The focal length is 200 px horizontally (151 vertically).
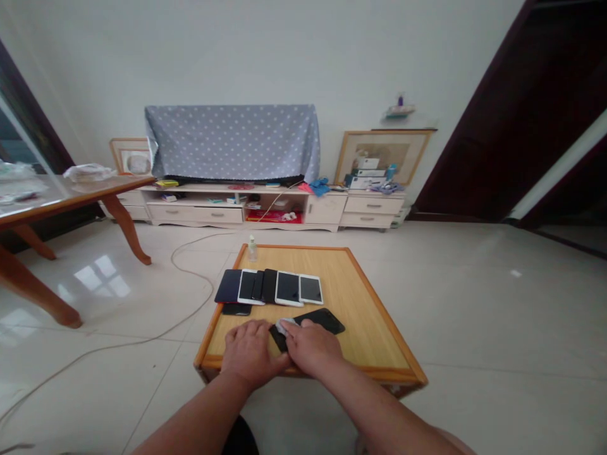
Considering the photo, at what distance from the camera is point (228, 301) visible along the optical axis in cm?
49.1

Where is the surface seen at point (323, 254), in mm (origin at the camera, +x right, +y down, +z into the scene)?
(68, 140, 801)

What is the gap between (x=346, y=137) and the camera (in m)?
1.88

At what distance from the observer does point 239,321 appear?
45.7cm

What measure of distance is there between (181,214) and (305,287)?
173.4cm

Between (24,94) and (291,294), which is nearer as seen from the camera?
(291,294)

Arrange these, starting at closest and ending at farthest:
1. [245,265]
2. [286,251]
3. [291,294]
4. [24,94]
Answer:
1. [291,294]
2. [245,265]
3. [286,251]
4. [24,94]

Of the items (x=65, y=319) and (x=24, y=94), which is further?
(x=24, y=94)

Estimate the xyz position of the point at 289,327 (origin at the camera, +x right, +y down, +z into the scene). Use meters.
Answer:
(-0.032, 0.279, 0.414)

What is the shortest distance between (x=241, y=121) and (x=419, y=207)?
6.520ft

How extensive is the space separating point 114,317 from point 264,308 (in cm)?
98.3

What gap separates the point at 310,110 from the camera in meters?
1.52

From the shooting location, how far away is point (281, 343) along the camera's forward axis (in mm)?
413

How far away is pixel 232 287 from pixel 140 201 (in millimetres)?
1908

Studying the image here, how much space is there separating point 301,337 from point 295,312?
142 millimetres

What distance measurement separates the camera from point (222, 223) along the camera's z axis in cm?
183.9

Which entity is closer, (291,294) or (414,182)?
(291,294)

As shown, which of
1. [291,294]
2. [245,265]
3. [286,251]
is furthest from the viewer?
[286,251]

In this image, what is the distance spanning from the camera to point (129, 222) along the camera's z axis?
1035mm

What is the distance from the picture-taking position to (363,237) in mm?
2081

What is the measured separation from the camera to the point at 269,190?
1.77 metres

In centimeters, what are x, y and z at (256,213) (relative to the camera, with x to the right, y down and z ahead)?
(-51.5, -20.0, 209.0)

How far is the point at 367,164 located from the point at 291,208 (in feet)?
2.65
